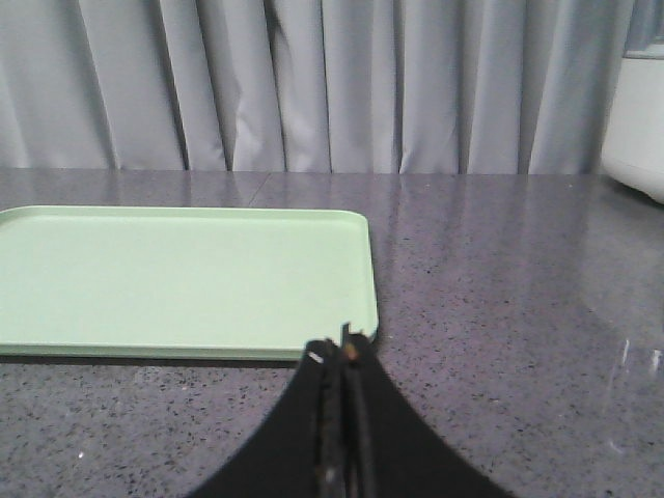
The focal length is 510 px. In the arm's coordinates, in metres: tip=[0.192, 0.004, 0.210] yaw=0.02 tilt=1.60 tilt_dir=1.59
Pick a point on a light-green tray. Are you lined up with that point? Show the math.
Light-green tray: pixel (177, 274)
Going straight down, the gripper lands: below the image
Error right in the image ≈ -0.128 m
Error up in the image ≈ 0.274 m
Image right, in the arm's axes = (cos(yaw), sin(yaw)) = (cos(0.02), sin(0.02)) = (1.000, 0.020)
Image up, in the arm's axes = (-sin(yaw), cos(yaw)) = (-0.020, 1.000)
Move = error right · image right + error up · image up = -0.128 · (1.000, 0.020) + 0.274 · (-0.020, 1.000) = (-0.133, 0.271) m
Goal = tip + move = (0.192, 0.004) + (-0.133, 0.271) = (0.059, 0.275) m
Distance to move = √((-0.133)² + 0.271²) = 0.302 m
Lined up (within 0.02 m)? 0.302 ≥ 0.02, so no
